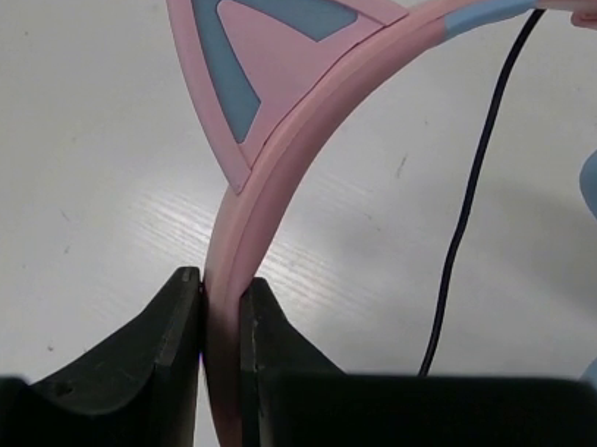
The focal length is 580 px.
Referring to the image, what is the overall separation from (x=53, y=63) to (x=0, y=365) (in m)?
0.225

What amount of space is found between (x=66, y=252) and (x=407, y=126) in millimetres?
247

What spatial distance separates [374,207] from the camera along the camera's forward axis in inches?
14.75

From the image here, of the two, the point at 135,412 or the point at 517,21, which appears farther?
the point at 517,21

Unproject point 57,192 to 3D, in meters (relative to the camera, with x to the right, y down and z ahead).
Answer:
(-0.173, -0.022, 0.400)

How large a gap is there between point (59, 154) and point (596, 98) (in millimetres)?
360

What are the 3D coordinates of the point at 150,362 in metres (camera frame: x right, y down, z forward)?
(-0.022, 0.021, 0.086)

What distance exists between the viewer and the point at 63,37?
42.3 centimetres

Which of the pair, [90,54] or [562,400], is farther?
[90,54]

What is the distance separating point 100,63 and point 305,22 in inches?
13.33

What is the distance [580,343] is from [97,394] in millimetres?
339

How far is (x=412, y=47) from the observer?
124 millimetres

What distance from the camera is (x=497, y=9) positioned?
0.128 metres

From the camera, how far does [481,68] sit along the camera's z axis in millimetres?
384

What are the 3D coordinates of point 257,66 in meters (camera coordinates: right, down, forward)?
(-0.009, -0.033, 0.122)

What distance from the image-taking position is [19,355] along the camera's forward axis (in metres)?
0.382

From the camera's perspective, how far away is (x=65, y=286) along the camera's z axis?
1.270 feet

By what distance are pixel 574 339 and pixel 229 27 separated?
1.006ft

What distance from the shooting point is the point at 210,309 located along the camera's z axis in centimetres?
13.0

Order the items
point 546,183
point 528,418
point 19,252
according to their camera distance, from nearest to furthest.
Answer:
point 528,418, point 546,183, point 19,252

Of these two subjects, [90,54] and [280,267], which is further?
[90,54]

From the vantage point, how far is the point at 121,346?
0.092m

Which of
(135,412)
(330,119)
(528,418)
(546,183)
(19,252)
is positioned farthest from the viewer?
(19,252)
